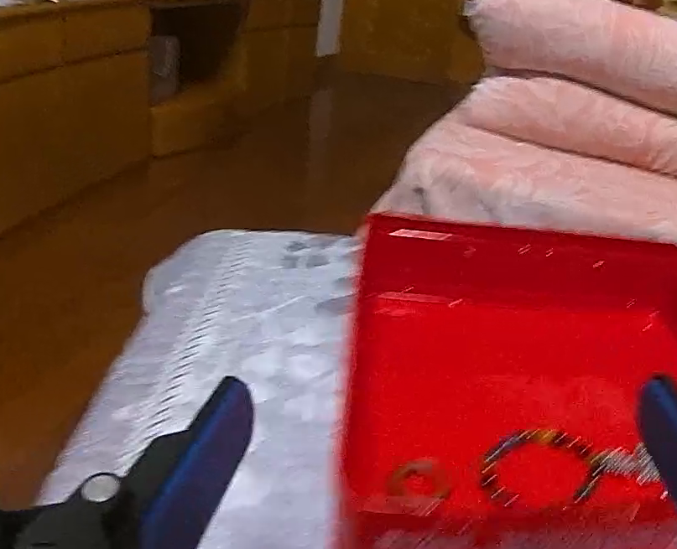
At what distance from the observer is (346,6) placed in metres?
3.708

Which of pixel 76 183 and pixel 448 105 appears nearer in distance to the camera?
pixel 76 183

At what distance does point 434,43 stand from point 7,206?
3203 mm

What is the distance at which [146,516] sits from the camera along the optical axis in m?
0.072

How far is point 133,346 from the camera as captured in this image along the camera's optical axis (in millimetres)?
313

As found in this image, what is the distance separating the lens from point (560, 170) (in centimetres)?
82.2

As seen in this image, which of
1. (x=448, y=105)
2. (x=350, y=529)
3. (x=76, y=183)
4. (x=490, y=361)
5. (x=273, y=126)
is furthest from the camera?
(x=448, y=105)

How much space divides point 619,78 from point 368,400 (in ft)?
2.687

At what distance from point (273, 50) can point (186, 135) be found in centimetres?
74.3

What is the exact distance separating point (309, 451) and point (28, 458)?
2.632 ft

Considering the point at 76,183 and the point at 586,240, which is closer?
the point at 586,240

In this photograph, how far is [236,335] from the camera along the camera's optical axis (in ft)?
1.080

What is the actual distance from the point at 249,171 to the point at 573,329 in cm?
165.6

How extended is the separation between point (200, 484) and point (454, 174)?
0.761 m

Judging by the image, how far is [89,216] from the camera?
1.474m

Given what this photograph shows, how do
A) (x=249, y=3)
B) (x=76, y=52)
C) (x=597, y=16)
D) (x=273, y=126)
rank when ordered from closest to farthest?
(x=597, y=16) < (x=76, y=52) < (x=249, y=3) < (x=273, y=126)

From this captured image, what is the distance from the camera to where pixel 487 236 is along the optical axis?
13.49 inches

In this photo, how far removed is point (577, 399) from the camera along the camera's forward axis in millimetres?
287

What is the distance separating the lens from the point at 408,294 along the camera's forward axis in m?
0.371

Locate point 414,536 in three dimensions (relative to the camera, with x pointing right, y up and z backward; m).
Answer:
(0.022, -0.091, -0.161)

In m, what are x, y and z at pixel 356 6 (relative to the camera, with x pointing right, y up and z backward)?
(0.071, 2.090, -3.667)

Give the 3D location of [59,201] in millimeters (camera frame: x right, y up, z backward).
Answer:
(-896, 206, -1449)

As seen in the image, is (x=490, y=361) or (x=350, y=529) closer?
(x=350, y=529)
